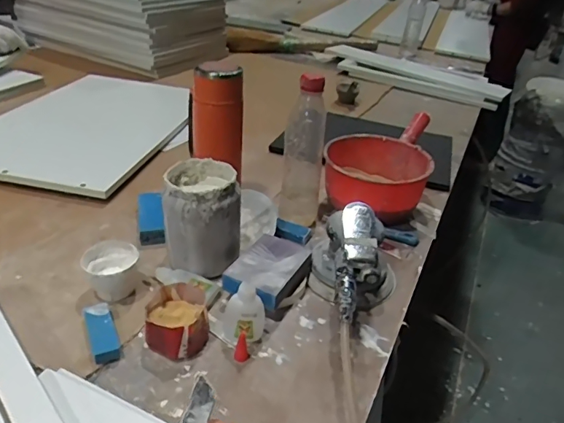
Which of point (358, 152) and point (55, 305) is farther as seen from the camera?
point (358, 152)

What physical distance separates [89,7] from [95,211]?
822mm

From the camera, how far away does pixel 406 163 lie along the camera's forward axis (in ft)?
2.553

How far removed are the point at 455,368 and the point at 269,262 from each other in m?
1.233

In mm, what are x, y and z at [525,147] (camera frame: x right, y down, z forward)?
(1251, -327, 2341)

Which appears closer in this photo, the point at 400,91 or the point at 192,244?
the point at 192,244

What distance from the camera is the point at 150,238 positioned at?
0.609 meters

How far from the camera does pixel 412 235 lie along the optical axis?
2.253ft

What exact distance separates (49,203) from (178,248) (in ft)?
0.872

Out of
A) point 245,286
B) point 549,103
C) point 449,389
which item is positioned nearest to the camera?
point 245,286

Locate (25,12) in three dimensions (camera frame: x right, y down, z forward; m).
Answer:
(-0.778, -0.603, 1.385)

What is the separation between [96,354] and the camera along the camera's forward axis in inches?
17.54

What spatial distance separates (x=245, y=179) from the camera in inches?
31.79

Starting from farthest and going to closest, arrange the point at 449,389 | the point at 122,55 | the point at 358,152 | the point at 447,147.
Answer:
the point at 449,389 → the point at 122,55 → the point at 447,147 → the point at 358,152

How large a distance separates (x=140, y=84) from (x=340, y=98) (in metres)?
0.523

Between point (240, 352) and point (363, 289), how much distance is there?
17.2cm

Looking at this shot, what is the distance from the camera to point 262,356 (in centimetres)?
47.7

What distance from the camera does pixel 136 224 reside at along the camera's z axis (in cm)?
64.1

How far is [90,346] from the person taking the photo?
0.455 metres

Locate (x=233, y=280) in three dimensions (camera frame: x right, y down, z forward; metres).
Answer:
(-0.055, 0.078, 0.520)

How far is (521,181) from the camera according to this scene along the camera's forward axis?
250.2 cm

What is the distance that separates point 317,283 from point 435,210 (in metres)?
0.304

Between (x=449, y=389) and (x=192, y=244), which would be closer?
(x=192, y=244)
